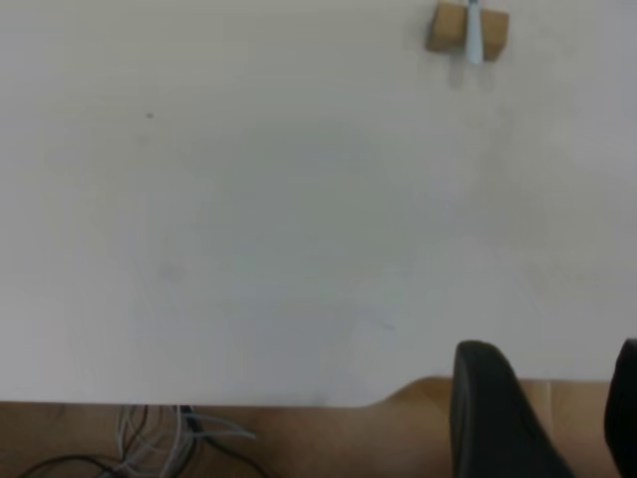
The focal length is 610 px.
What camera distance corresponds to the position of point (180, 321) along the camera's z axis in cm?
47.9

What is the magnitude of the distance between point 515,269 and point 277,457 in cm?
100.7

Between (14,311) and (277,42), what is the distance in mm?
313

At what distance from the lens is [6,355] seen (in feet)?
1.538

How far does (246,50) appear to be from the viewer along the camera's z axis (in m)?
0.544

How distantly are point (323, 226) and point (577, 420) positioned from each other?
1060 millimetres

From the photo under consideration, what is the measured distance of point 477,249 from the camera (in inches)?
19.69

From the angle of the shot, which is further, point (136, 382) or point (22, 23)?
point (22, 23)

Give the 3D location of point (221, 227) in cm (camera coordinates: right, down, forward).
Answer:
(-8.5, -1.5, 50.0)

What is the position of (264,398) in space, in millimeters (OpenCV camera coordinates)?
(-46, 116, 465)

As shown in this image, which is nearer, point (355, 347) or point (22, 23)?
point (355, 347)

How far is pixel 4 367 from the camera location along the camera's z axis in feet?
1.529

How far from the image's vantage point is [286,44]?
1.793 ft

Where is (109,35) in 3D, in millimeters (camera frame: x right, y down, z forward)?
(-190, -187, 544)

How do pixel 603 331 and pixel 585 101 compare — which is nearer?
pixel 603 331

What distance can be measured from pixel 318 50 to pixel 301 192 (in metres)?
0.136

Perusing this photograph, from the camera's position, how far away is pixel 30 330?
47.4 centimetres

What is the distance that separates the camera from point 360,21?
0.555 meters

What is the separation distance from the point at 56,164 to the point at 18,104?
6.7 centimetres

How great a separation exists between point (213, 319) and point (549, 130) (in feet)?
1.070

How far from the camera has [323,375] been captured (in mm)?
470
